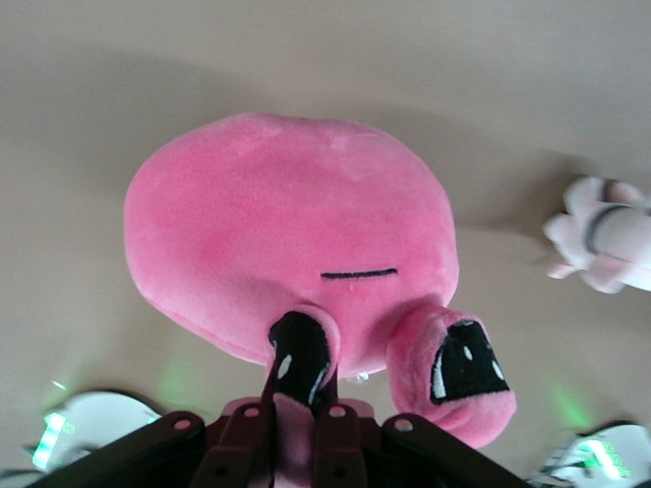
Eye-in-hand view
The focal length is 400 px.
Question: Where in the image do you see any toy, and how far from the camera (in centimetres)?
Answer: [290, 234], 19 cm

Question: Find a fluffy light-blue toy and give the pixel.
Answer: Not in view.

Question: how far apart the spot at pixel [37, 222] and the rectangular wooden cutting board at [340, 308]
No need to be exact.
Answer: No rectangular wooden cutting board in view.

